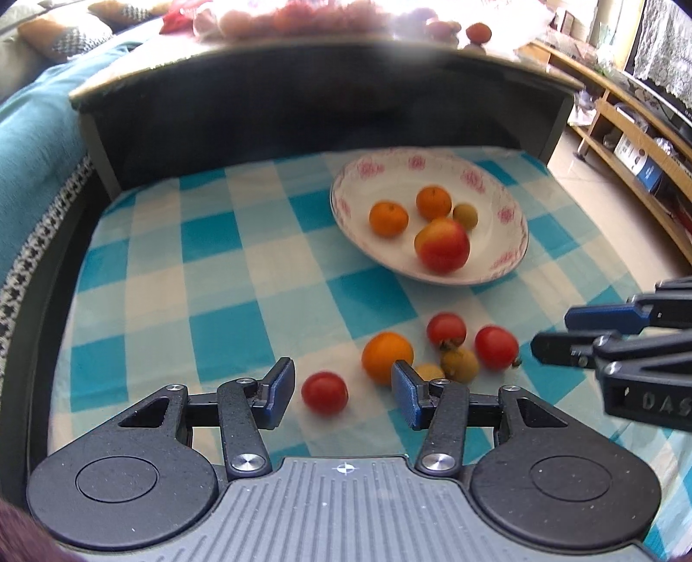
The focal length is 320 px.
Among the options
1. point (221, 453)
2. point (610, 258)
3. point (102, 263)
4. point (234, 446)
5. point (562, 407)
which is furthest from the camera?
point (610, 258)

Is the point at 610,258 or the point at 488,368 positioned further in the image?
the point at 610,258

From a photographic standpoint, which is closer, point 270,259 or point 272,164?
point 270,259

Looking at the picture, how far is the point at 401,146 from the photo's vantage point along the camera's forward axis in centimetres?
36.8

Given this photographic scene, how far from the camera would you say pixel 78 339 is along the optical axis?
196 mm

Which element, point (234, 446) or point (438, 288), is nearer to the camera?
point (234, 446)

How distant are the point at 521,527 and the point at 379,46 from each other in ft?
1.136

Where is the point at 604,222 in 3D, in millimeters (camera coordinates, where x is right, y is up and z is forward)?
(847, 230, 783)

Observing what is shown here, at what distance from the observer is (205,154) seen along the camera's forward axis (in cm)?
31.3

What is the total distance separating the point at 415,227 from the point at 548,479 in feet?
0.847

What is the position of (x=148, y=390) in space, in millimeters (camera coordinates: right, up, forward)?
(-136, -67, 187)

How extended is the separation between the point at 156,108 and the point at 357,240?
25.0cm

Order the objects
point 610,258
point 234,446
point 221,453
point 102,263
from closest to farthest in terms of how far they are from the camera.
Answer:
point 234,446, point 221,453, point 102,263, point 610,258

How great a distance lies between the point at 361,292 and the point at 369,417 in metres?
0.098

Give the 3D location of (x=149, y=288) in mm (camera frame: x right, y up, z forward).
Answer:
(-164, 4, 235)

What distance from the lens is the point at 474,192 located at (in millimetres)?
308

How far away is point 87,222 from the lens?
30.1 cm

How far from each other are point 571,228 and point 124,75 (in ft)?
1.641

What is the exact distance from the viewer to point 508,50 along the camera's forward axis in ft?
1.108

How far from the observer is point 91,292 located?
22.3 centimetres

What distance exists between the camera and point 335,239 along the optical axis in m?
0.283

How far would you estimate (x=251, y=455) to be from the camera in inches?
2.56

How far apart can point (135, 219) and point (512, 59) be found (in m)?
0.470
